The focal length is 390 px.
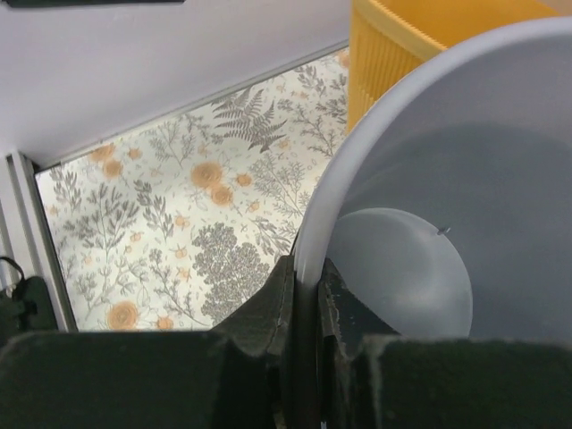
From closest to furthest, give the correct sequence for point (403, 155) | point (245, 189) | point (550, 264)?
point (403, 155) < point (550, 264) < point (245, 189)

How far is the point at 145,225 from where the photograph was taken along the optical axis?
1.795 feet

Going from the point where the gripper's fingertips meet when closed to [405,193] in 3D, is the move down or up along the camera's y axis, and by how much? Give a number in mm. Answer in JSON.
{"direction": "up", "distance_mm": 32}

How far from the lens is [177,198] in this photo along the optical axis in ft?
1.837

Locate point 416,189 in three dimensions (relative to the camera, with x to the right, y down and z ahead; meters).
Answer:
(0.073, -0.014, 0.211)

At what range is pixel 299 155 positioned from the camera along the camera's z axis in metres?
0.576

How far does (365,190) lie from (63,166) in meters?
0.546

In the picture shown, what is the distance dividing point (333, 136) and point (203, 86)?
23.2 centimetres

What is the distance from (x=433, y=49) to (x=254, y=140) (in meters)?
0.365

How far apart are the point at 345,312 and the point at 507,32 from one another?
0.118 metres

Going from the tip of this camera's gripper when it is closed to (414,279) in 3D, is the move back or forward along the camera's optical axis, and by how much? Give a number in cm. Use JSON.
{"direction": "forward", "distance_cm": 7.7}

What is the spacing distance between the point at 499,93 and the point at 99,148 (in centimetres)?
58.0

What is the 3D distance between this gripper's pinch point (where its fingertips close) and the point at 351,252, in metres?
0.071

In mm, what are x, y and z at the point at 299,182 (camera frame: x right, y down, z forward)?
(21, -46, 558)

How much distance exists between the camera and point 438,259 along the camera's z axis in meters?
0.229

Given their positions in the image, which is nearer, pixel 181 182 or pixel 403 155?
pixel 403 155

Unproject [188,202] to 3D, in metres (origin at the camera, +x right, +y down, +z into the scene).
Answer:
(-0.138, -0.017, 0.557)

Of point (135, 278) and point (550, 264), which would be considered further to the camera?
point (135, 278)

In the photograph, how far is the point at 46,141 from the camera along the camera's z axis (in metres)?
0.617

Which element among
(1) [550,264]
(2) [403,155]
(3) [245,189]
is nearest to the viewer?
(2) [403,155]

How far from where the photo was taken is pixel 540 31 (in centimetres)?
13.4

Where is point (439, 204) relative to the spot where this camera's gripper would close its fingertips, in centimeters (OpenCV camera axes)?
(8.1, -2.6, 7.1)

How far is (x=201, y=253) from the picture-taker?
52.6cm

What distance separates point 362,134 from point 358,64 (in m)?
0.257

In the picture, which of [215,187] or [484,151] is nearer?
[484,151]

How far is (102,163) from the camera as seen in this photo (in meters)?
0.591

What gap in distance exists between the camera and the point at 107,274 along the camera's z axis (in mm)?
523
